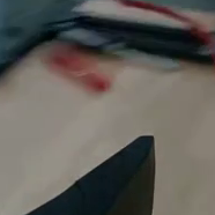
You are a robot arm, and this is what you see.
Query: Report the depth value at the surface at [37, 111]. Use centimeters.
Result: Roughly 52 cm from the viewpoint.
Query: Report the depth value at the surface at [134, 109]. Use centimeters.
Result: Roughly 50 cm from the viewpoint.
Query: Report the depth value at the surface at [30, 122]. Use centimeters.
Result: Roughly 50 cm from the viewpoint.
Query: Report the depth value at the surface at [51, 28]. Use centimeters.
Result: Roughly 68 cm from the viewpoint.
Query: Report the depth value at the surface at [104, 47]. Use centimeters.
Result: Roughly 60 cm from the viewpoint.
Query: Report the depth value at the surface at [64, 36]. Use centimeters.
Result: Roughly 64 cm from the viewpoint.
